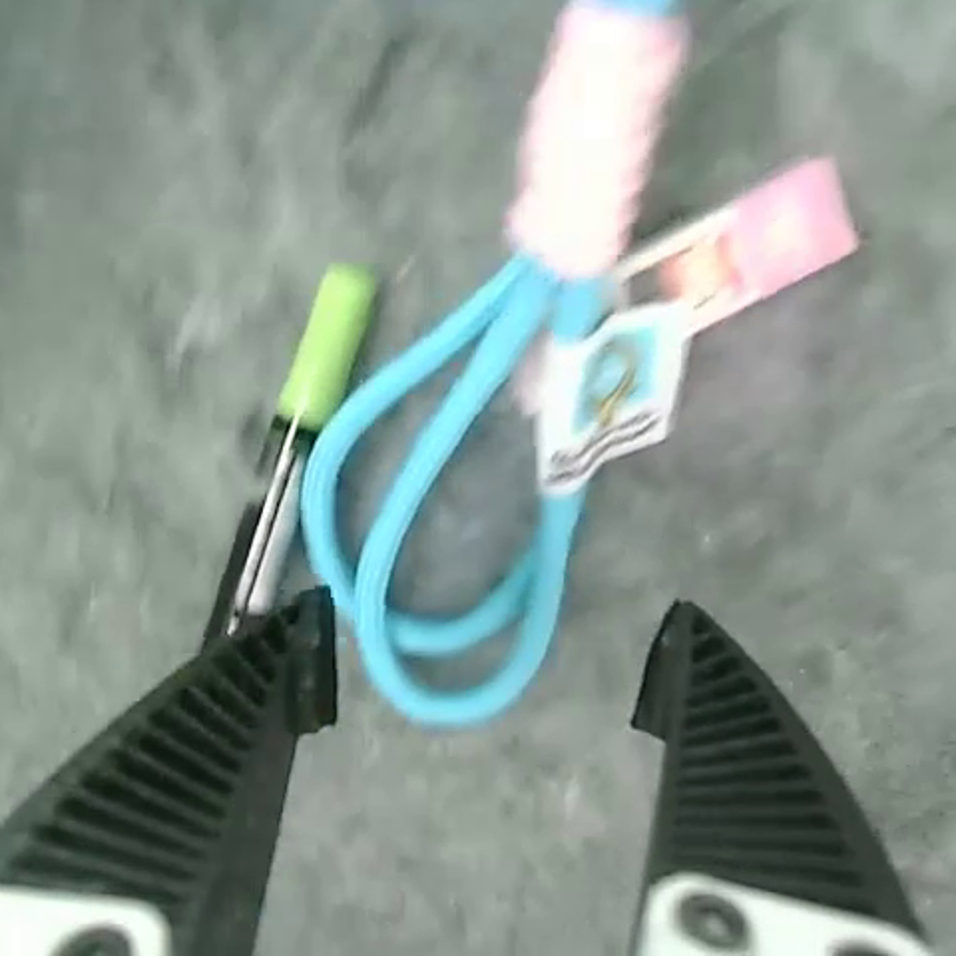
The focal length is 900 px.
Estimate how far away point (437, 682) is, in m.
0.174
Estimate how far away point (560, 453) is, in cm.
15.9
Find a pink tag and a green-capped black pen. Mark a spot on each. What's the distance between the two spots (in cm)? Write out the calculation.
Pink tag: at (753, 238), depth ~ 15.2 cm
Green-capped black pen: at (319, 345), depth ~ 15.1 cm
Gap across the image ~ 7.5 cm
Depth gap = 15.2 - 15.1 = 0.1 cm
Distance = sqrt(gap across the image**2 + depth gap**2) = sqrt(7.5**2 + 0.1**2) = 7.5 cm
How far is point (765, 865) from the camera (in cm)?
8.2
